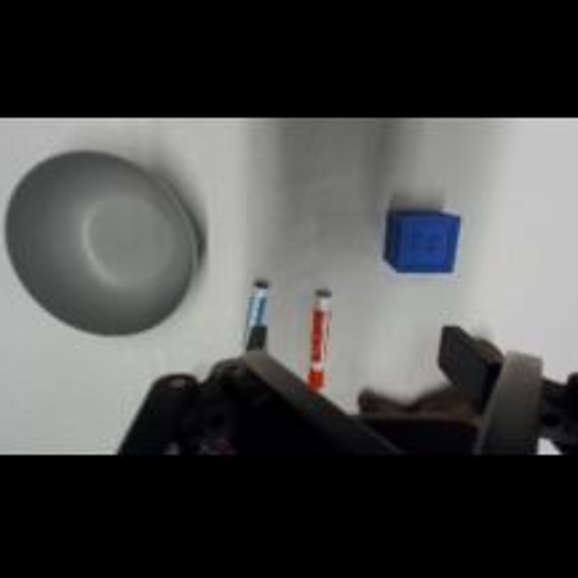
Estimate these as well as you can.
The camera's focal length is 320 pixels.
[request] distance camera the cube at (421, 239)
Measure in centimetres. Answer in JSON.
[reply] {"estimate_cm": 30.3}
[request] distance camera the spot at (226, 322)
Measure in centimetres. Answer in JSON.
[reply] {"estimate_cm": 38.3}
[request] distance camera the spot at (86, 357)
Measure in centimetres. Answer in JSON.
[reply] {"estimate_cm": 39.8}
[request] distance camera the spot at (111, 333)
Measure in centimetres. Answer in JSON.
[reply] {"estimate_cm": 33.9}
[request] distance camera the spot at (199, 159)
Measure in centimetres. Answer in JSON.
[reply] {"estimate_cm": 33.3}
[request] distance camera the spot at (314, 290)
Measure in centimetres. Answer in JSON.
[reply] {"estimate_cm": 37.0}
